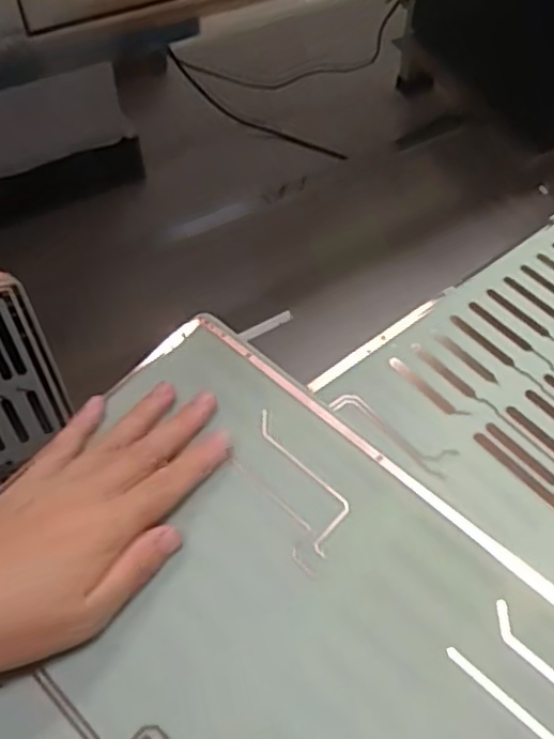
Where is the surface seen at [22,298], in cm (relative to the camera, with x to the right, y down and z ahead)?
(-17.7, -5.0, 53.0)

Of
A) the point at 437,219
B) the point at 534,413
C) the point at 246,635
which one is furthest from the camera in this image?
the point at 437,219

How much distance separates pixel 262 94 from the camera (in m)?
1.421

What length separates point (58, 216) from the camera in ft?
4.191

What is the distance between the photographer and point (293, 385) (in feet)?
1.342

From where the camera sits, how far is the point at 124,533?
1.164 ft

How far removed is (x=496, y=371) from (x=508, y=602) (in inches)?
6.32

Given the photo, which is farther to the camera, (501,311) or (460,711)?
(501,311)

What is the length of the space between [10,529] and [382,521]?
0.178 meters

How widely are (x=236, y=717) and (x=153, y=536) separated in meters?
0.092

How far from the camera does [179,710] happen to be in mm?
335

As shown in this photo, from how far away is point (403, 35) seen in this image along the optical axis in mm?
1401

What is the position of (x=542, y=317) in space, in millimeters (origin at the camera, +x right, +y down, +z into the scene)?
(182, -36, 470)

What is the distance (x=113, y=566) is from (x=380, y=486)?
134mm

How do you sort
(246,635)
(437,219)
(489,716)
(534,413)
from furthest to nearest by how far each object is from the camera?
(437,219), (534,413), (246,635), (489,716)

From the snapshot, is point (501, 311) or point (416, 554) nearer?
point (416, 554)

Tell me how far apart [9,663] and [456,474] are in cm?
24.3

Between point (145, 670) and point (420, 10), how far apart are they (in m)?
1.365

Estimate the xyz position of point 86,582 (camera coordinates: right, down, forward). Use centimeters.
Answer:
(-8.6, 9.8, 34.4)

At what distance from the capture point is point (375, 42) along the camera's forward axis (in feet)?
4.658

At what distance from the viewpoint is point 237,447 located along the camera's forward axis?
0.388m

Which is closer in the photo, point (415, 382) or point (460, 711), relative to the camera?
point (460, 711)

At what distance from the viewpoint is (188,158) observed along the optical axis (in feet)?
4.461
